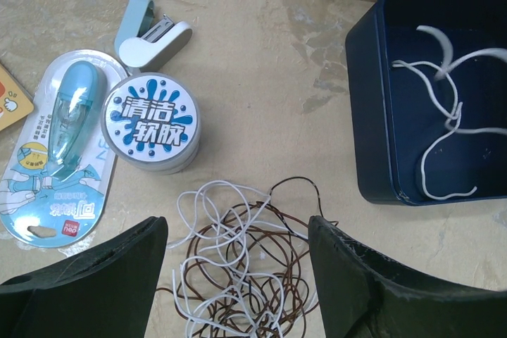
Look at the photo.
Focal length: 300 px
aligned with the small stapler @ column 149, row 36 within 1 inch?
Nope
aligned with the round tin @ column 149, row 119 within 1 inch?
Nope
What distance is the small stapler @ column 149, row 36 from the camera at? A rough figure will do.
10 inches
